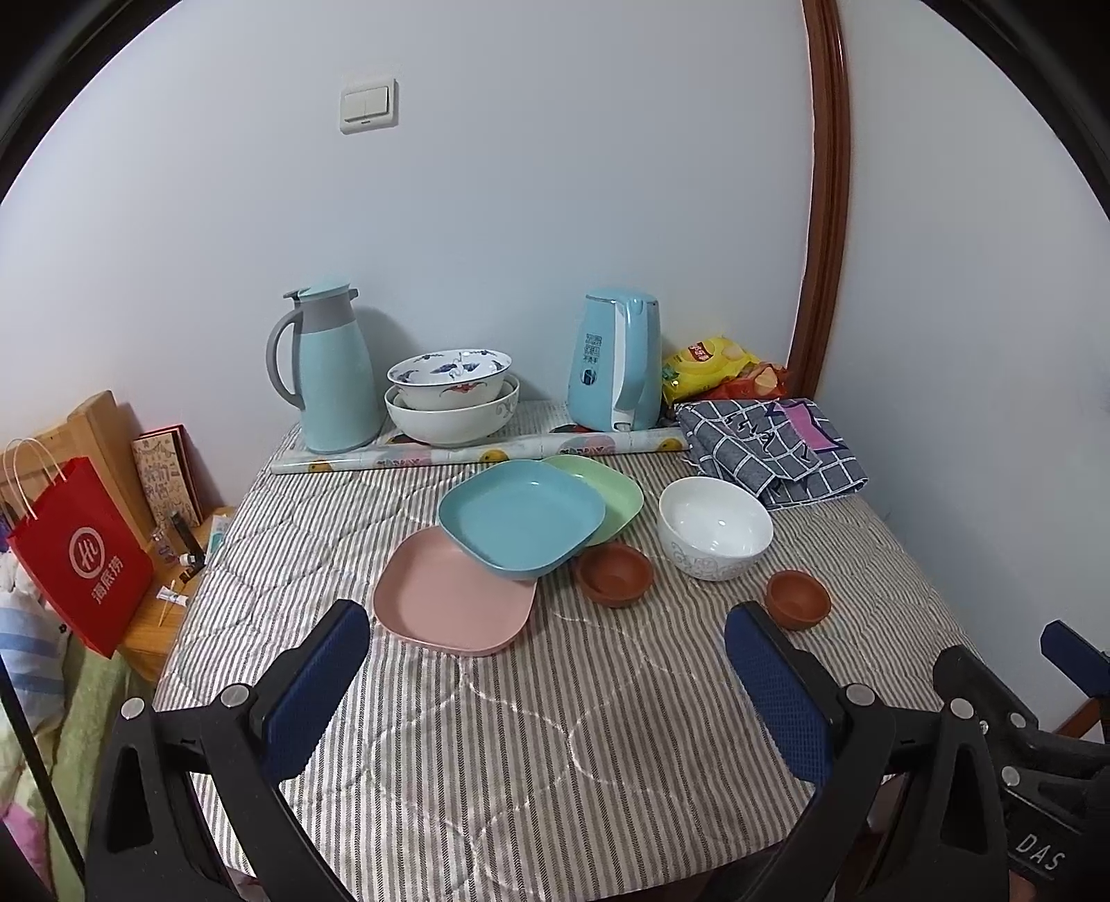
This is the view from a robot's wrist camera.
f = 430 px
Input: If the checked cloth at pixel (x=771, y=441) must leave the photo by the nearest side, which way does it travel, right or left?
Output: right
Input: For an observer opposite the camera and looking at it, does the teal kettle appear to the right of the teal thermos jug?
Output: no
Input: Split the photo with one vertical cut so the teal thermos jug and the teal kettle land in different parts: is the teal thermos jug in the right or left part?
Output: left
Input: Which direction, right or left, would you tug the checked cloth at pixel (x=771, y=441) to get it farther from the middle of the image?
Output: right
